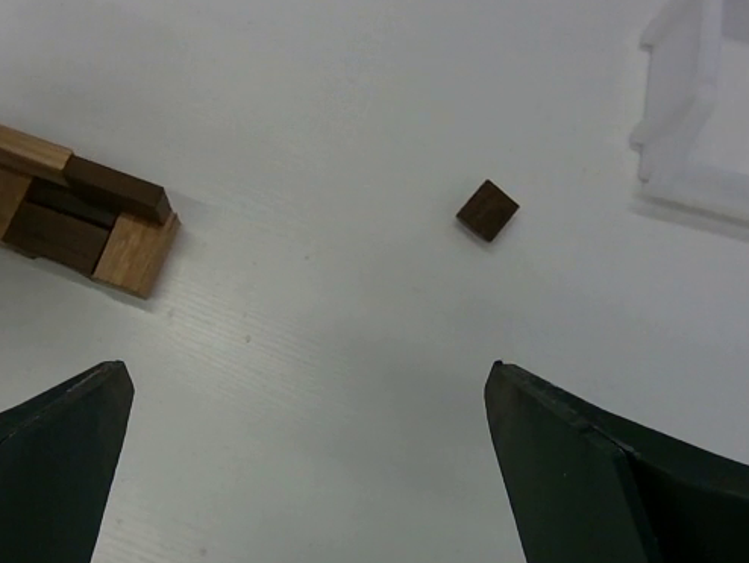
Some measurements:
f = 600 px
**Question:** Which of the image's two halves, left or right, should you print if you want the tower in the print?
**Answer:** left

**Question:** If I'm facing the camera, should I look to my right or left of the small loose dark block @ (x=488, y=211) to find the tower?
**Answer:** right

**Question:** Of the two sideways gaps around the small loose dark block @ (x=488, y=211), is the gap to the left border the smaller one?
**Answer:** no

